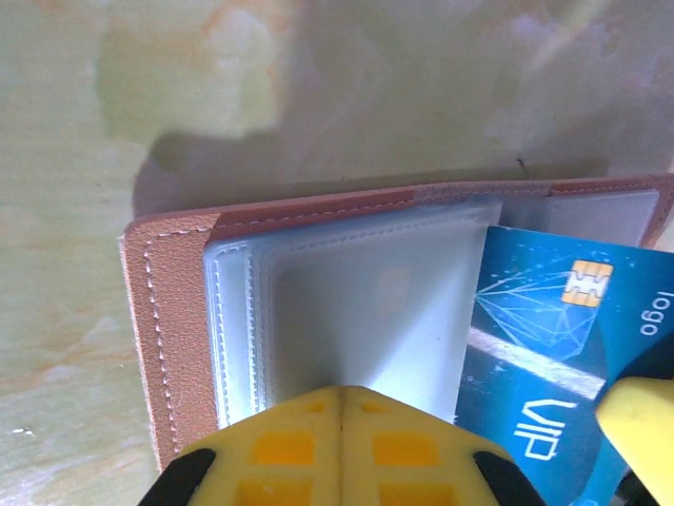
> Length of the straight line joining point <391, 419> and the card holder located at <174, 307>? Measure in m.
Just about 0.043m.
> Report the depth value at the card holder located at <174, 307>. Measure in m.
Around 0.071m.
> Give the depth of point <534, 293> relative to the camera. Measure in m.
0.100m from the camera.
> Which of point <150, 57> and point <364, 154> is the camera farther from?
That would be point <364, 154>.
> Which is closer: point <266, 235>, point <591, 464>?
Should be point <266, 235>.
> How far back from the lens is point <391, 419>? Measure in m.
About 0.075m.
> Give me the depth of point <344, 312>. Measure in m.
Close to 0.084m.
